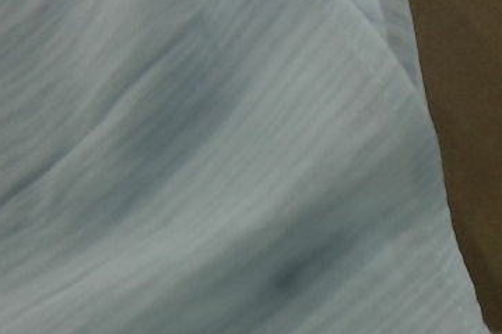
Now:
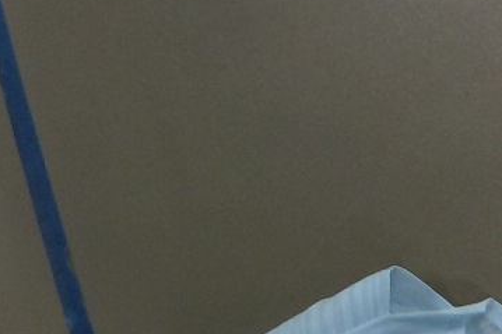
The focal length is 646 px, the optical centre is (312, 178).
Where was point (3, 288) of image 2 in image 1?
out of view
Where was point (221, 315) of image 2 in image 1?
out of view
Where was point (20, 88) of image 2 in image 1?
out of view
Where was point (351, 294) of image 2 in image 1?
out of view
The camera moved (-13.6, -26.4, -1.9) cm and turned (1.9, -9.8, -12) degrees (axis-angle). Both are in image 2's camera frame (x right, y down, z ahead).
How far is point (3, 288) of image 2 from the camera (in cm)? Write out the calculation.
In image 1: out of view, so can't triangulate
Depth ≈ 26.4 cm
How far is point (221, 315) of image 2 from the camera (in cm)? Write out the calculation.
In image 1: out of view, so can't triangulate
Depth ≈ 24.7 cm
